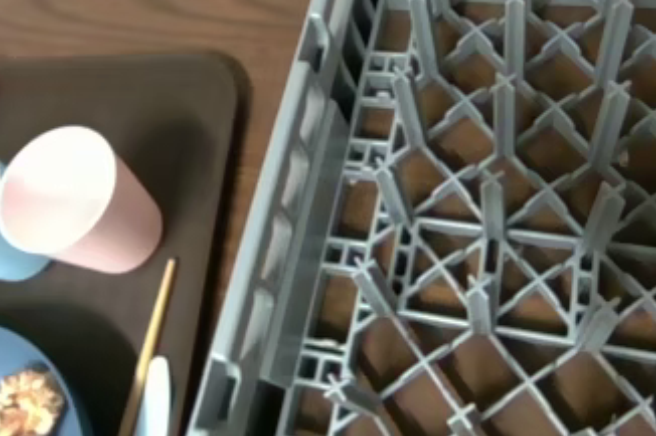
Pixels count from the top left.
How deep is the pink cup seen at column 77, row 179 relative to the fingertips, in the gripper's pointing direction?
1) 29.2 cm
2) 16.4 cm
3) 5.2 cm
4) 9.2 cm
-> 1
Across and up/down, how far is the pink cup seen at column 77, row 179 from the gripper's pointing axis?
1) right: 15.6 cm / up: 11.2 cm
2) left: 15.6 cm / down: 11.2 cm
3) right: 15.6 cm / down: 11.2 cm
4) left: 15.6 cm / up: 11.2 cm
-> 2
